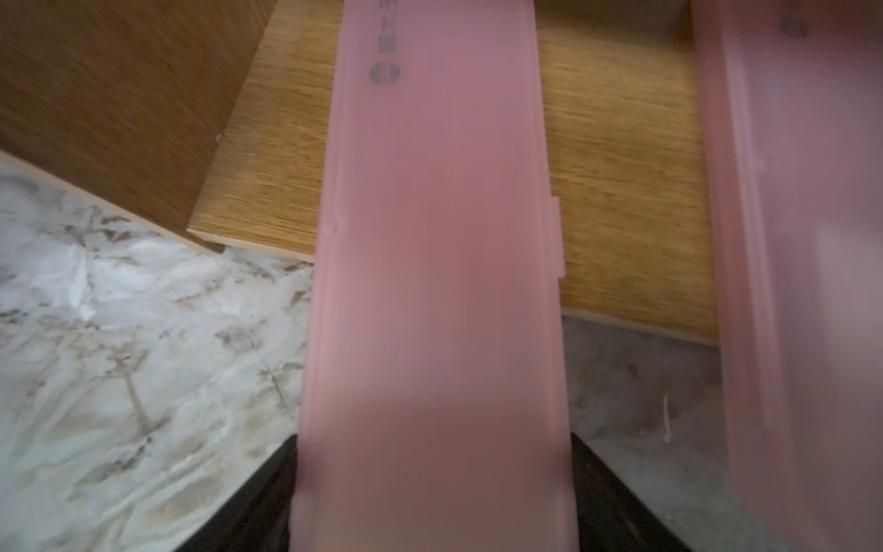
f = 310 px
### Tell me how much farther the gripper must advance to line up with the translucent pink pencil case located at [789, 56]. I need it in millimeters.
Approximately 67mm

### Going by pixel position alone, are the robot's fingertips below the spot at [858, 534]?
No

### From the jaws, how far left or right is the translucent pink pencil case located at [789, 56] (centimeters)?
Right by 12.3cm

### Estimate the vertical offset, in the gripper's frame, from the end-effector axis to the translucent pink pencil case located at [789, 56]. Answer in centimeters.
Up by 10.3cm

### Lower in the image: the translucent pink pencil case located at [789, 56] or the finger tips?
The finger tips

